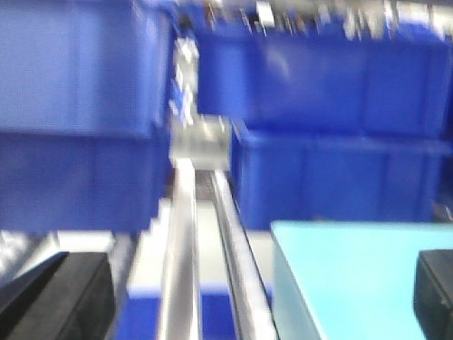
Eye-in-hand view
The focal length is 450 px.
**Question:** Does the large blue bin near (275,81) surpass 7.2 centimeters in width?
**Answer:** yep

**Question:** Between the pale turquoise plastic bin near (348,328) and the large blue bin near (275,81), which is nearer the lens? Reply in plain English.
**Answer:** The pale turquoise plastic bin, by the look of it.

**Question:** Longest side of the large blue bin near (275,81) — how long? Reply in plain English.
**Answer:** Around 42.3 centimeters, longest side.

